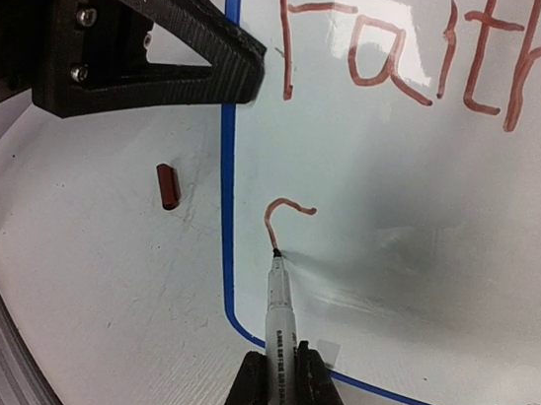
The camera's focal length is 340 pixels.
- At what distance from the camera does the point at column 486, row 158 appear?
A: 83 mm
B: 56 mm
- A
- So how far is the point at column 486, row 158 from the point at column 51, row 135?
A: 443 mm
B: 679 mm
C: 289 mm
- A
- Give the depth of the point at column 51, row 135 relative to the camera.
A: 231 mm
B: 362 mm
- B
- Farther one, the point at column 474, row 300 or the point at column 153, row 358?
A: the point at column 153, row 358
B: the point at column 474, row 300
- A
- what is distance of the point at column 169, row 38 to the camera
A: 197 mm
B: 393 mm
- B
